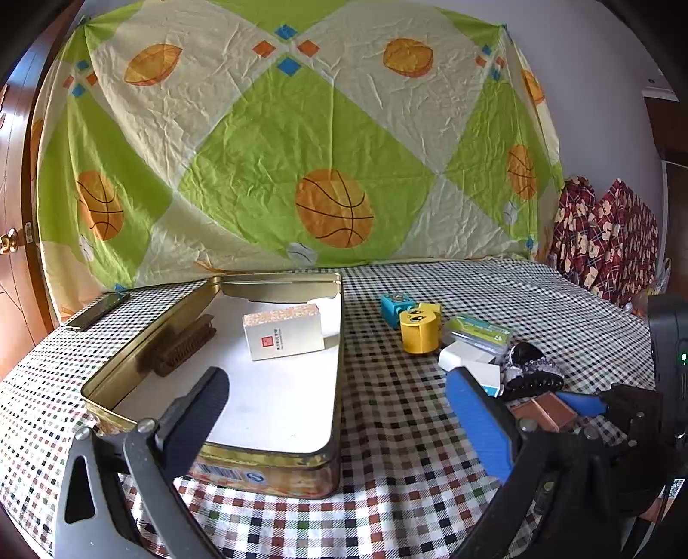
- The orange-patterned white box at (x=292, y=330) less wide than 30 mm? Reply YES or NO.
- NO
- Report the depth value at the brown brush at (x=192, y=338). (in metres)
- I'd say 0.253 m.
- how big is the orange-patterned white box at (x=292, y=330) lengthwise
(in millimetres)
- It comes to about 75 mm.
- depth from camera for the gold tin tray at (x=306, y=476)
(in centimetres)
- It's about 10.9 cm away.
